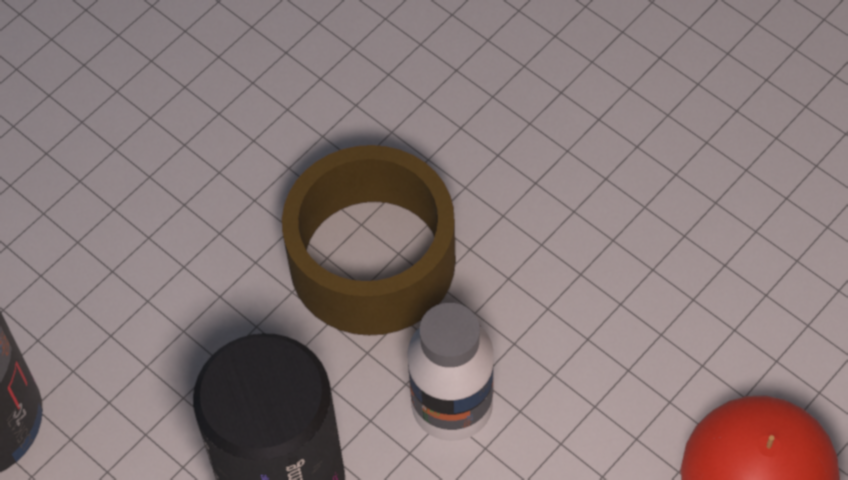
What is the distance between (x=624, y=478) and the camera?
3.343 feet

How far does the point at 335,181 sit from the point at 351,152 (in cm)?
2.0

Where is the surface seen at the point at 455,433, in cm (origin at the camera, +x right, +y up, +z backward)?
(1.7, -10.3, -102.3)

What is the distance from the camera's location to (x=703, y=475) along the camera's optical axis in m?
0.956

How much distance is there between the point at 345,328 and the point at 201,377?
0.506 feet

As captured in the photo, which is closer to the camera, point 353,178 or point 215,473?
point 215,473

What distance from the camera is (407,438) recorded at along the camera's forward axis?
3.390 ft

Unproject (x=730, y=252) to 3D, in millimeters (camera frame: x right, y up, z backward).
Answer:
(172, -7, -1082)

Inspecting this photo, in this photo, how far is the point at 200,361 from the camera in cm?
105.9

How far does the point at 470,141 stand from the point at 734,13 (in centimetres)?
18.3

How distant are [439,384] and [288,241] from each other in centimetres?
12.6

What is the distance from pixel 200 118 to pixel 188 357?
0.510 feet

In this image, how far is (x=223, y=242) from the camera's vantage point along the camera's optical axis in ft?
3.590

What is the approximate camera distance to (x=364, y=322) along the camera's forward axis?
1.049m

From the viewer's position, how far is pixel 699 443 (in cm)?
96.5

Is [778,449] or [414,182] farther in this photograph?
[414,182]

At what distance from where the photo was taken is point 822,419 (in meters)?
1.032

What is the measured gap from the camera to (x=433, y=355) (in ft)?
3.151

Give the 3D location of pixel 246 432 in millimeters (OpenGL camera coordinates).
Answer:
(-83, -90, -905)

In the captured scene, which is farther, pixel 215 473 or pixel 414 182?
pixel 414 182

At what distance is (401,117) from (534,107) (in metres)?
0.078
